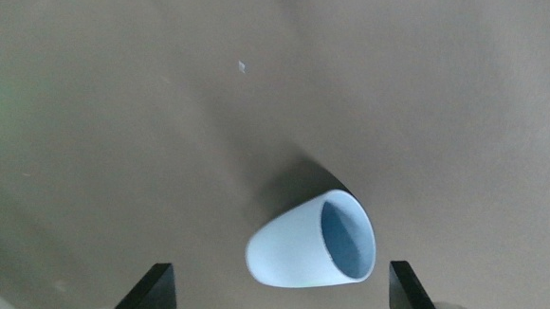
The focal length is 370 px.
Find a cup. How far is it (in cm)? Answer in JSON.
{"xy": [308, 242], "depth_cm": 29.0}
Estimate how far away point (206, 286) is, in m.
0.459
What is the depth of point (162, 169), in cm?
37.1
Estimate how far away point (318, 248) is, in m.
0.284
